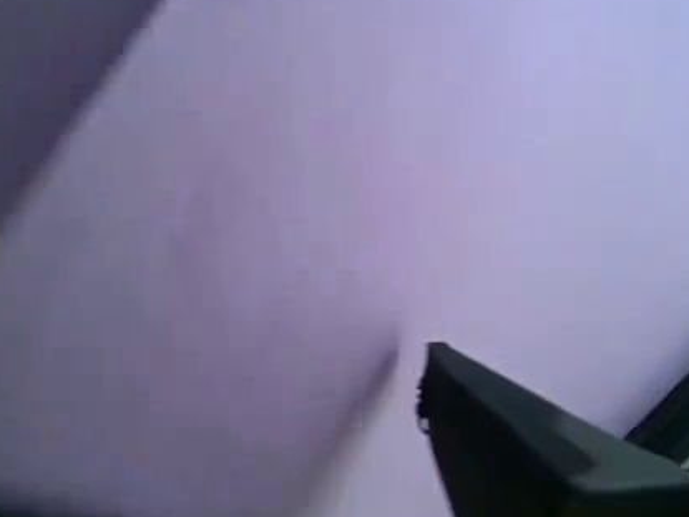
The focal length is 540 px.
(1) Between the point at (593, 137) and the point at (208, 54), what's closest to the camera? Use a full sentence.
Solution: Of the two, the point at (593, 137) and the point at (208, 54), the one nearest the camera is the point at (208, 54).
(2) Checking: how far is the point at (635, 308) from my camera right now? Use a full sentence.
Solution: Looking through the camera, the point at (635, 308) is about 0.188 meters away.
(3) What depth does the camera see the point at (613, 308) at? Use a full sentence.
Solution: By my estimate, the point at (613, 308) is 0.183 meters from the camera.
(4) What depth does the camera see the point at (374, 123) at? Use a full sentence.
Solution: Seen from the camera, the point at (374, 123) lies at a depth of 0.117 meters.
